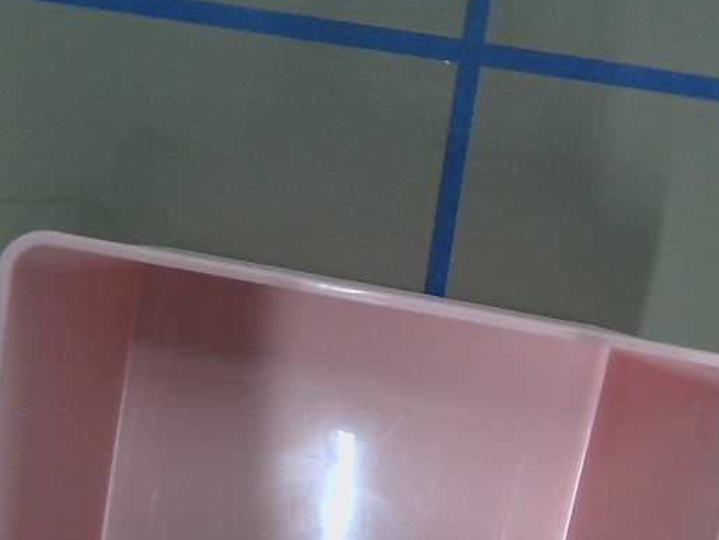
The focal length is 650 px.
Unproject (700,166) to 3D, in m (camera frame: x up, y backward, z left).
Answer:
(0.048, -0.295, -0.157)

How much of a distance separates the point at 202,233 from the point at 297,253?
0.044m

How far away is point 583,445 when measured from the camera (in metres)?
0.306

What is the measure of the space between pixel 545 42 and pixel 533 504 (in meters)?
0.216

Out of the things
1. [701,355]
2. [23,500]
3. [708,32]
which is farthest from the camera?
[708,32]

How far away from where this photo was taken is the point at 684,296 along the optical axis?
301 millimetres

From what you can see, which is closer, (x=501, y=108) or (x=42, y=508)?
(x=42, y=508)

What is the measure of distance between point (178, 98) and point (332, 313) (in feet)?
0.387

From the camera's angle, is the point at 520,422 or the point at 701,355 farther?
the point at 520,422

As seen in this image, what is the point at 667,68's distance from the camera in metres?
0.291

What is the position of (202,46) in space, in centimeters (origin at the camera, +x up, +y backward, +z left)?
(9.8, -29.3, 6.9)

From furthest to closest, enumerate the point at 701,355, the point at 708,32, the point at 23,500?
the point at 708,32
the point at 23,500
the point at 701,355

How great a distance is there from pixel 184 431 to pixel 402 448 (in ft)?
0.340

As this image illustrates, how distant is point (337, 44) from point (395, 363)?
14.7 cm

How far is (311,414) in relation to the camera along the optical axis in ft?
1.000

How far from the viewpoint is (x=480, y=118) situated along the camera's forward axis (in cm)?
29.4

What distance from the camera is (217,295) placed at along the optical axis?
0.300m

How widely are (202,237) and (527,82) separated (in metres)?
0.164

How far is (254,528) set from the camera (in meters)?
0.310

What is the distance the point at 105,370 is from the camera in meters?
0.282

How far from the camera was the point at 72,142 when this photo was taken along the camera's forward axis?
0.975ft

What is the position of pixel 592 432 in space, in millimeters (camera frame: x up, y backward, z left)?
(-78, -304, -111)
